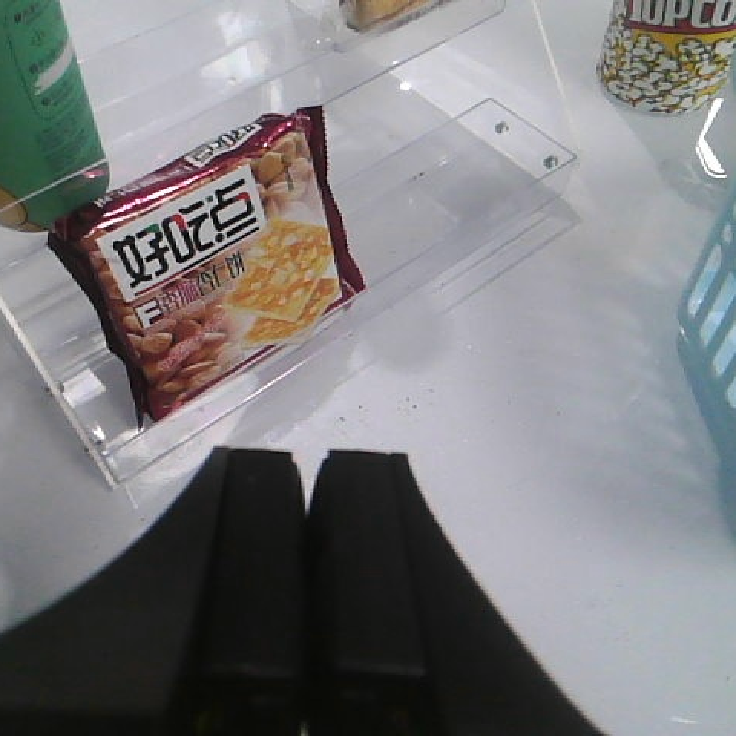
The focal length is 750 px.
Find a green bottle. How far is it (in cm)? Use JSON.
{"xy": [3, 91], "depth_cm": 30.1}
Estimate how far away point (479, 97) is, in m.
0.57
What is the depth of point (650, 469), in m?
0.39
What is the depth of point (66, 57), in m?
0.32
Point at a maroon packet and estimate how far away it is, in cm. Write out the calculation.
Location: (226, 284)
Endpoints: (101, 323), (334, 203)
Span in the image = √((334 − 101)² + (323 − 203)²) = 262 px
Physical span ≈ 13.5 cm
Distance from the camera = focal length × physical span ÷ span in the image = 750 × 13.5 ÷ 262 = 38.6 cm
